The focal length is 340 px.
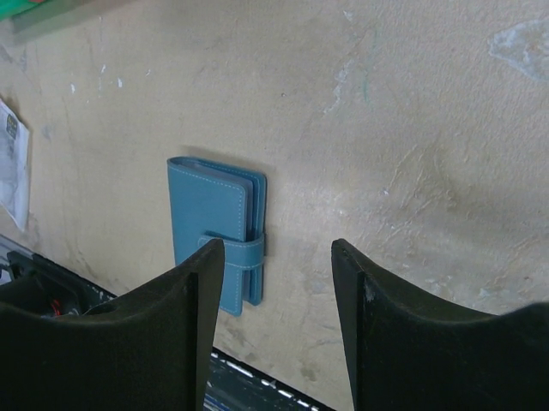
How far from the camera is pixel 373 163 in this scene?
17.8 cm

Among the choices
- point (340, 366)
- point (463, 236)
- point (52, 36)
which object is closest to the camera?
point (463, 236)

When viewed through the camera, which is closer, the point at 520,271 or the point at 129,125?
the point at 520,271

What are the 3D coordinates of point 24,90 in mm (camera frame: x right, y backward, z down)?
(-269, -350, -126)

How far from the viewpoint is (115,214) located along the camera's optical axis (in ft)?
1.09

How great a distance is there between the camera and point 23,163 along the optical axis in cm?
39.6

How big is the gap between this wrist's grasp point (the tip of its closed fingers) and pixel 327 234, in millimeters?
65

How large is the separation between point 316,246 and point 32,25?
1.080 ft

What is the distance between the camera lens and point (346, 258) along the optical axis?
0.12 meters

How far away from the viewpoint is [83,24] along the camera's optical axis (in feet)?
0.88

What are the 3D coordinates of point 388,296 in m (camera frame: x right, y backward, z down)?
(0.027, -0.083, 0.022)

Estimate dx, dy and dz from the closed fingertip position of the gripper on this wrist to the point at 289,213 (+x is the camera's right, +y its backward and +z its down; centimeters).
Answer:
(0.7, -6.8, -1.4)

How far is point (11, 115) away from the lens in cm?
37.3

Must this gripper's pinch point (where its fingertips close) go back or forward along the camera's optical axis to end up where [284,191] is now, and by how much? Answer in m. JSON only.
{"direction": "forward", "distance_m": 0.065}

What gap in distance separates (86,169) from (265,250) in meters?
0.22

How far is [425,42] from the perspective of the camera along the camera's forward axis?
0.15 meters

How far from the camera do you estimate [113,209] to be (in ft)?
1.08

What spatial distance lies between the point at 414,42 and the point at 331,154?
67 millimetres

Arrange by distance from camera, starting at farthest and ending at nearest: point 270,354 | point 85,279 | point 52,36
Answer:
point 85,279 → point 52,36 → point 270,354

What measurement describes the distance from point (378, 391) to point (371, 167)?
0.12 metres

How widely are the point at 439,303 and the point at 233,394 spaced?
29.2cm

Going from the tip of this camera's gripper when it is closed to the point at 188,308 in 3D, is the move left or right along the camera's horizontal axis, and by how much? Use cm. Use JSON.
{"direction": "left", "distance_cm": 2.4}

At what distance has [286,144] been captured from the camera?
0.667 feet

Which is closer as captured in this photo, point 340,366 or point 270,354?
point 340,366

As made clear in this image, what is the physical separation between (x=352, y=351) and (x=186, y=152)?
19.1 cm

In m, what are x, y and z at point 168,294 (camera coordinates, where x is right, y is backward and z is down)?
(-0.028, -0.085, 0.021)
